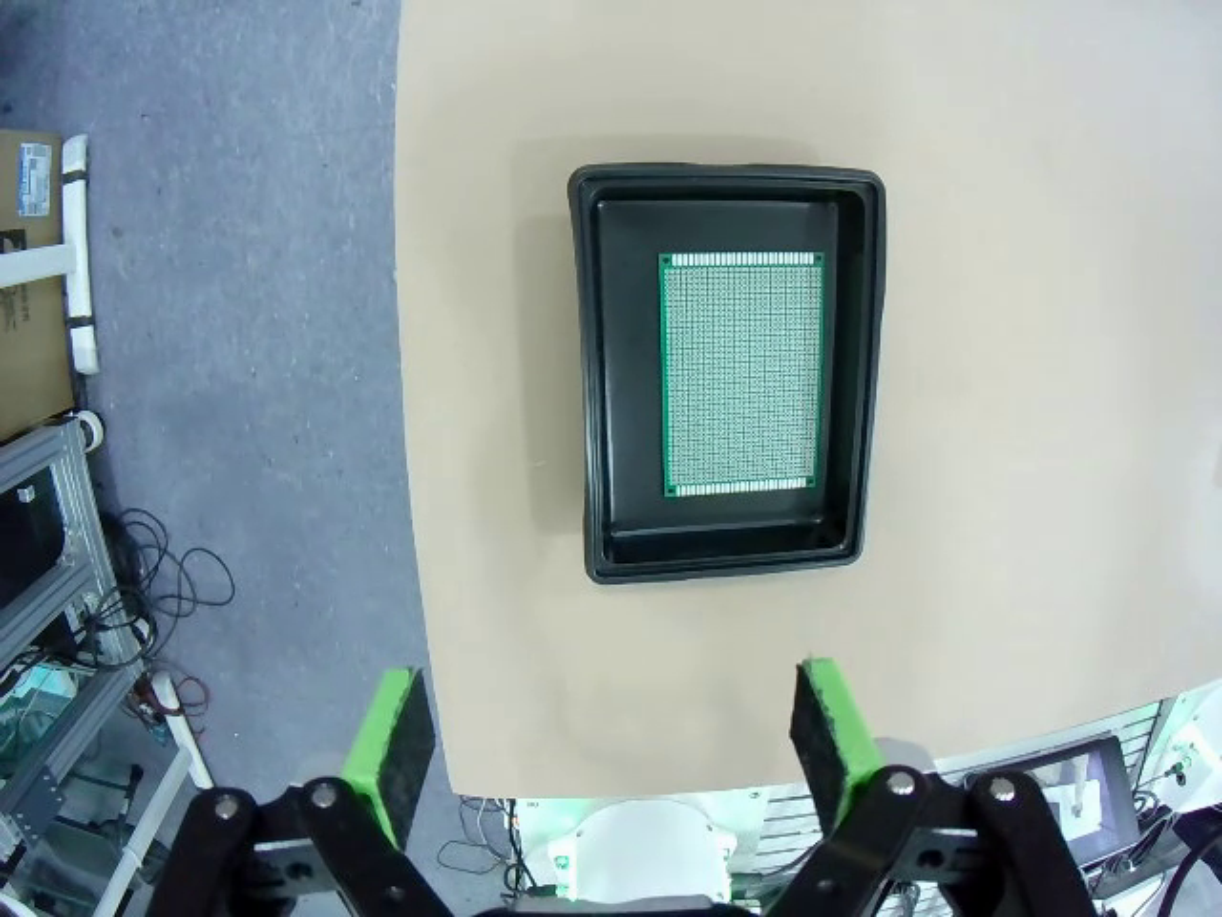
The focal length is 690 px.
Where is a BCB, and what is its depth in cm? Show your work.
Position in the image: (743, 375)
Opposite edges: (741, 253), (741, 491)
Size in pixels = 491 - 253 = 238 px
Real size ~ 11.8 cm
Depth = focal length * real size / size in pixels = 690 * 11.8 / 238 = 34.2 cm
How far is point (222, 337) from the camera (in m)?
1.124
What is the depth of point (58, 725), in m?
0.961
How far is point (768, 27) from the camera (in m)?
0.269
